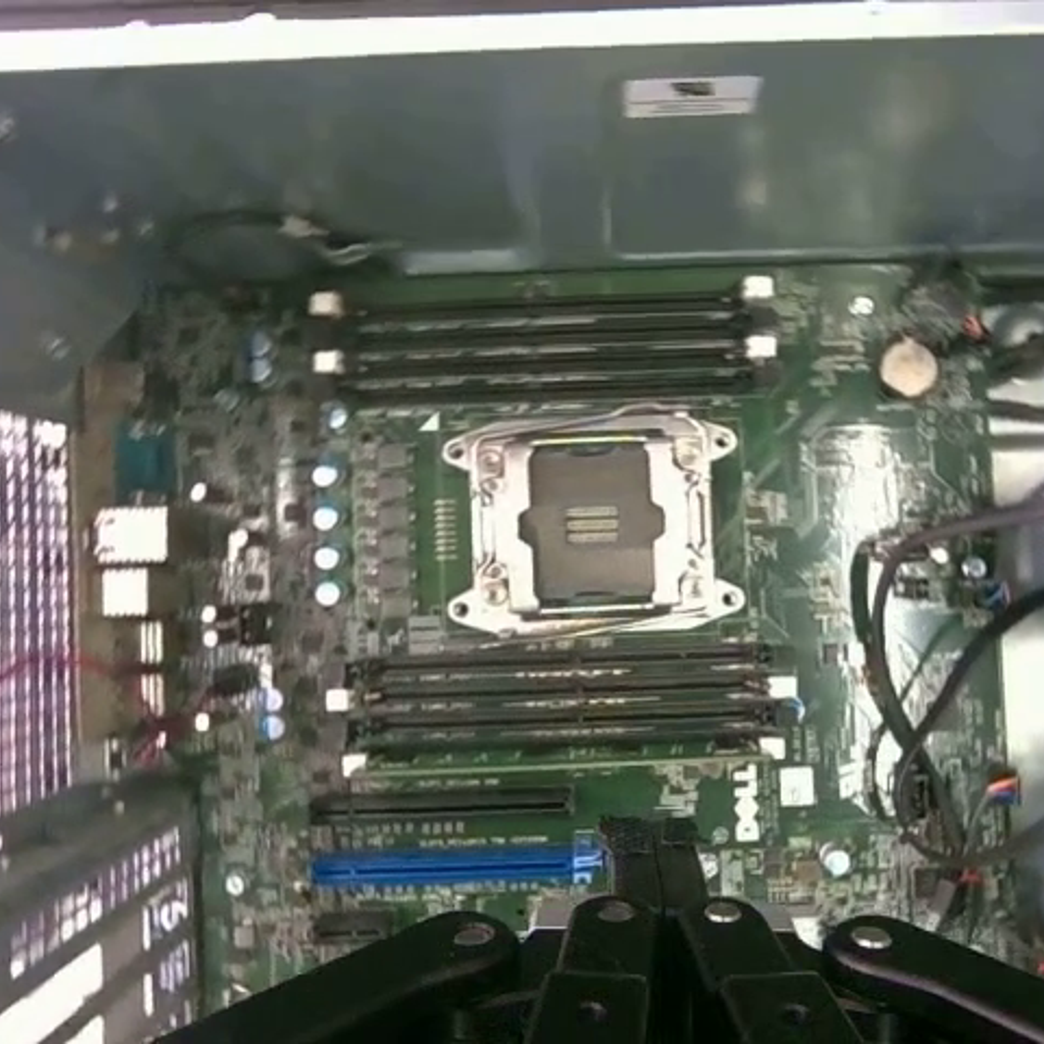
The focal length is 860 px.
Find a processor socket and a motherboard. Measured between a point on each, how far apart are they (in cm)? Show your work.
Processor socket: pixel (590, 510), depth: about 30.0 cm
Motherboard: pixel (512, 538), depth: about 29.5 cm
Offset across the image: about 2.9 cm
Depth offset = 30.0 - 29.5 = 0.5 cm
Distance = sqrt(offset across the image^2 + depth offset^2) = sqrt(2.9^2 + 0.5^2) = 2.9 cm
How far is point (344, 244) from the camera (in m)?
0.282
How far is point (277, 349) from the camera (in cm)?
30.5
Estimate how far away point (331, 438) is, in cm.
30.4
